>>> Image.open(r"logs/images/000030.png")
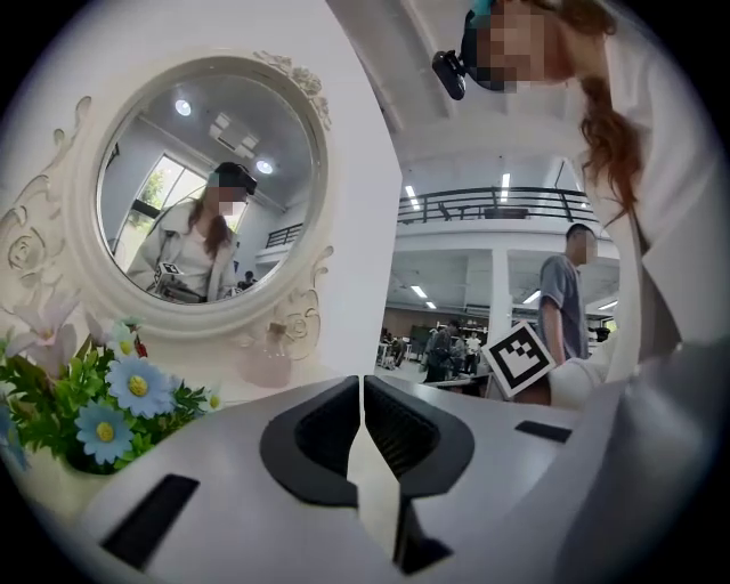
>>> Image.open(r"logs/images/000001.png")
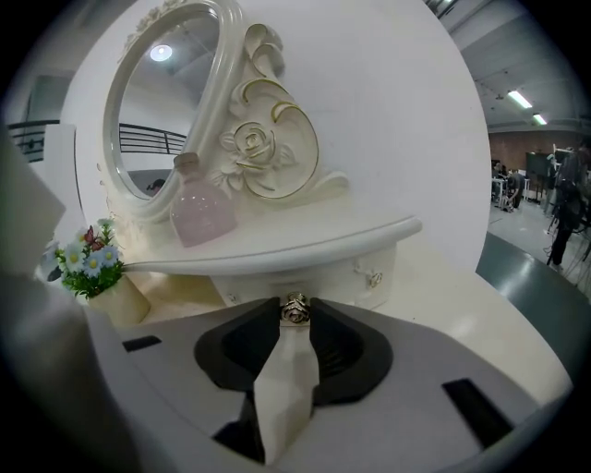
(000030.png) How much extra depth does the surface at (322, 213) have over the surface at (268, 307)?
about 0.099 m
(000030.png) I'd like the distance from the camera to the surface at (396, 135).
about 3.156 m
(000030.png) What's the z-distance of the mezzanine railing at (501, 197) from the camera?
about 2.313 m
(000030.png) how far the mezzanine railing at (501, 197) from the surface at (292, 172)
about 3.528 m
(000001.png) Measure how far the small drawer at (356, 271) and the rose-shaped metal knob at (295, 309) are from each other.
about 0.055 m
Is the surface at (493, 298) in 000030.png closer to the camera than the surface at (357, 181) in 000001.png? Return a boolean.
false
